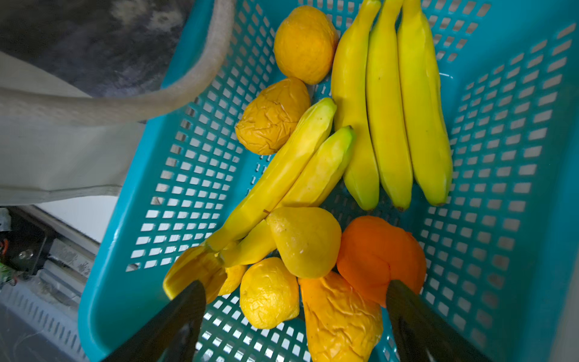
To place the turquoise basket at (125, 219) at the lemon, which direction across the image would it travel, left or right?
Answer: right
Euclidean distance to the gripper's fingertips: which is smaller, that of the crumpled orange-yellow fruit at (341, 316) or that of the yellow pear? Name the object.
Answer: the yellow pear
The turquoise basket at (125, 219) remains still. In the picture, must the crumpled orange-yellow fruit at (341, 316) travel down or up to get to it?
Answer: up
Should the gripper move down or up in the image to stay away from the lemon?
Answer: up
